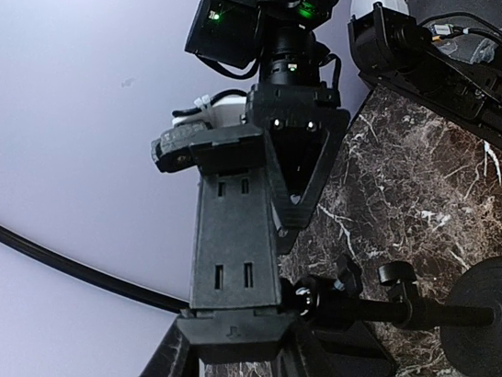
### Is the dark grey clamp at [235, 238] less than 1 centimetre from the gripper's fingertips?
No

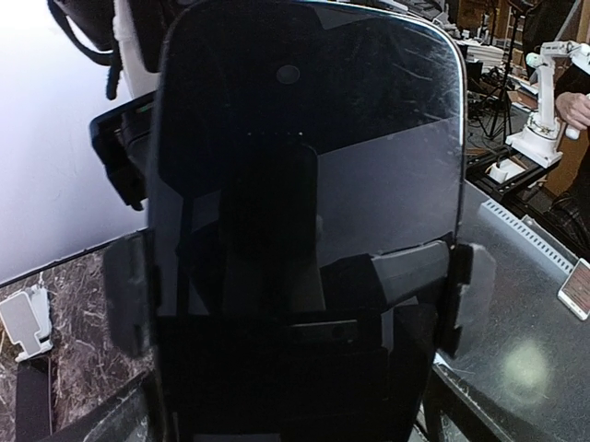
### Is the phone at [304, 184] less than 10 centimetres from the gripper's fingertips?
Yes

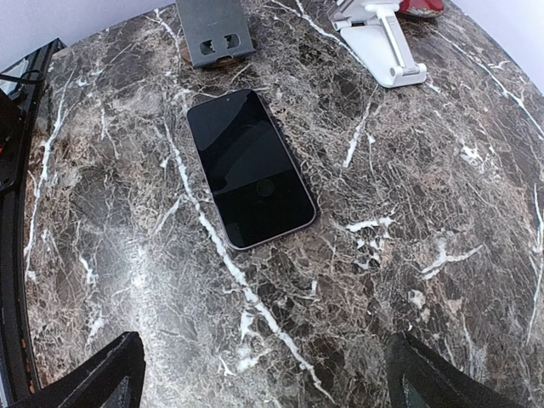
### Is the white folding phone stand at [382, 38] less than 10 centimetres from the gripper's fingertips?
No

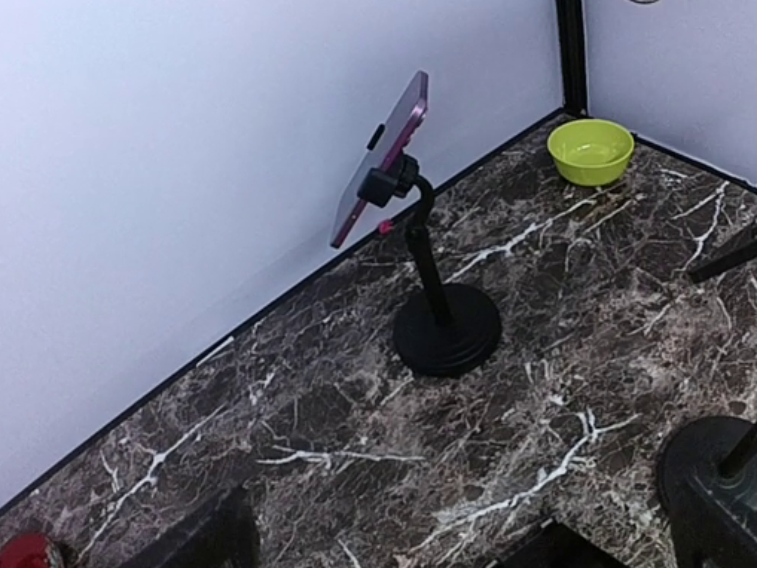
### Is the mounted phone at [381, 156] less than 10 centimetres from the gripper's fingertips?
No

